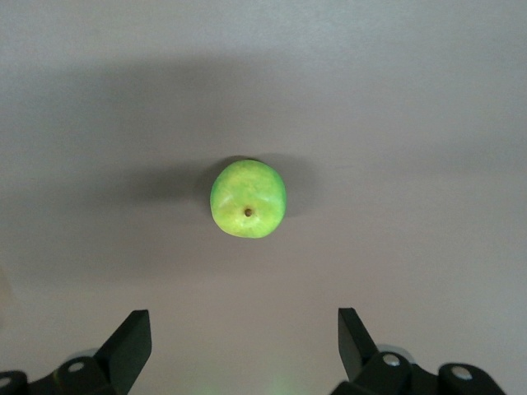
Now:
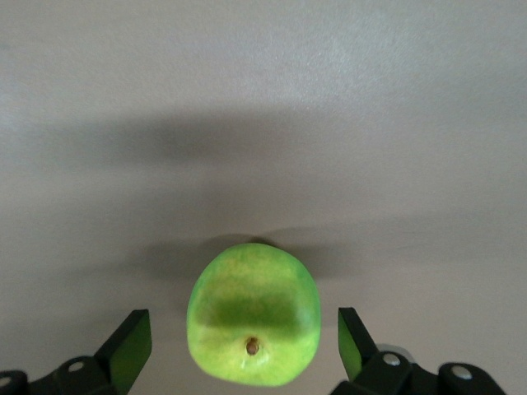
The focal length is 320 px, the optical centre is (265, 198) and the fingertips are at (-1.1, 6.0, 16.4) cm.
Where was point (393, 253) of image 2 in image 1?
[334, 169]
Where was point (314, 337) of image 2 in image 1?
[282, 208]
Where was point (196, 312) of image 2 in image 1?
[217, 194]
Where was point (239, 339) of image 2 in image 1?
[241, 207]
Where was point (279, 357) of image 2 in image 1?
[262, 218]
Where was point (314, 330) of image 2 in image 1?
[282, 205]
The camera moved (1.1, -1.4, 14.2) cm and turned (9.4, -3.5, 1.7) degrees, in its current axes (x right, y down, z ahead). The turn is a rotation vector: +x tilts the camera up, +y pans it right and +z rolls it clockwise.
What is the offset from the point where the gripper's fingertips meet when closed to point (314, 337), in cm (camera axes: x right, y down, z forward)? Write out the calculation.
Match in image 1: (282, 208)
Lens distortion: small
Corrected for the turn = (282, 208) rotated by (-9.4, 3.5, -1.7) degrees = (303, 261)
Parallax in y = 261 - 337 = -76 px
Pixels from centre = 261 - 198 = 63 px
Depth = (focal length * move down - pixels from centre * move ahead) / parallax = (320 * (-1.4) - 63 * 14.2) / (-76) = (-448 - 894.6) / (-76) = -1342.6 / (-76) = 17.7 cm
Right of the camera = (x - centre x) * depth / focal length = (314 - 265) * 17.7 / 320 = 2.7 cm
Down from the camera = (y - centre y) * depth / focal length = (337 - 198) * 17.7 / 320 = 7.7 cm
Offset = (right, down, depth) - fingertips = (2.7, 7.7, 17.7) - (-1.1, 6.0, 16.4) = (3.8, 1.7, 1.3) cm
Between the fingers? no
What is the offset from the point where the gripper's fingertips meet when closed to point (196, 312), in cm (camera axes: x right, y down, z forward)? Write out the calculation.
Match in image 1: (217, 194)
Lens distortion: small
Corrected for the turn = (217, 194) rotated by (-9.4, 3.5, -1.7) degrees = (237, 248)
Parallax in y = 248 - 312 = -64 px
Pixels from centre = 248 - 198 = 50 px
Depth = (focal length * move down - pixels from centre * move ahead) / parallax = (320 * (-1.4) - 50 * 14.2) / (-64) = (-448 - 710) / (-64) = -1158 / (-64) = 18.1 cm
Right of the camera = (x - centre x) * depth / focal length = (196 - 265) * 18.1 / 320 = -3.9 cm
Down from the camera = (y - centre y) * depth / focal length = (312 - 198) * 18.1 / 320 = 6.4 cm
Offset = (right, down, depth) - fingertips = (-3.9, 6.4, 18.1) - (-1.1, 6.0, 16.4) = (-2.8, 0.4, 1.7) cm
Between the fingers? no
